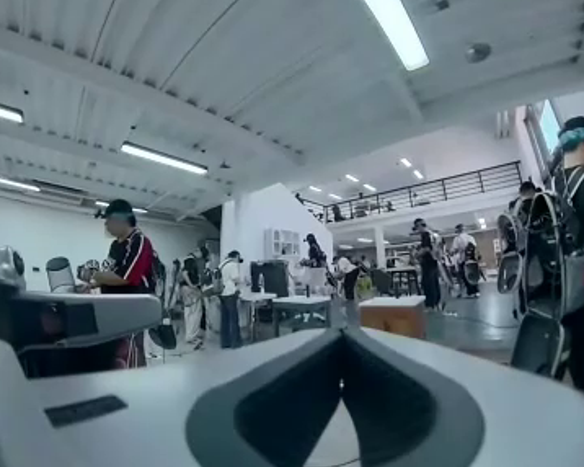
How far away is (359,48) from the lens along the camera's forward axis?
1609 millimetres

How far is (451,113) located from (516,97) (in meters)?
0.708

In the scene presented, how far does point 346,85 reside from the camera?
206.4 cm

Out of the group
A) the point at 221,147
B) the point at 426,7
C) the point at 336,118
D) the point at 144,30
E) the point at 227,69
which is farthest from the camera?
the point at 221,147

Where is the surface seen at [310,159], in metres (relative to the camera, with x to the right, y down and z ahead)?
(0.251, -1.064, 3.440)

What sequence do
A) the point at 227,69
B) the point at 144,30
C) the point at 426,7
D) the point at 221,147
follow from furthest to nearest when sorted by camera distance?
1. the point at 221,147
2. the point at 227,69
3. the point at 144,30
4. the point at 426,7

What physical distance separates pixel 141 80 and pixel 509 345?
13.675 ft

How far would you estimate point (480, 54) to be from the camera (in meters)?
1.104

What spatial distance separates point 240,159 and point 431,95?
105.65 inches

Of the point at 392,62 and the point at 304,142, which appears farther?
the point at 304,142

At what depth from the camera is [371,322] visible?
2286mm

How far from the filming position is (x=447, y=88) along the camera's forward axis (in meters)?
1.924

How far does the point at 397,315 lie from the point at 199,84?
9.361 feet

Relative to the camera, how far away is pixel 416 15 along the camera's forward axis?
1222 mm

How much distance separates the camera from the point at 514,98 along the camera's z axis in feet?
5.198

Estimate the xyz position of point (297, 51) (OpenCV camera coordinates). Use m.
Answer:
(-0.009, -1.448, 1.690)

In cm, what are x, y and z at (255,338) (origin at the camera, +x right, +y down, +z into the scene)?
(-59.2, 161.0, 373.6)

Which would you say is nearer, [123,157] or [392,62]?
[392,62]

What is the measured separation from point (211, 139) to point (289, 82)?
142.3 centimetres

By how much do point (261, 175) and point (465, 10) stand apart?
3492 millimetres

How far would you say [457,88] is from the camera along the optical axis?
1888 mm

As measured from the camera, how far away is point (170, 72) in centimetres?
189.3

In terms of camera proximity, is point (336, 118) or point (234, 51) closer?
point (234, 51)
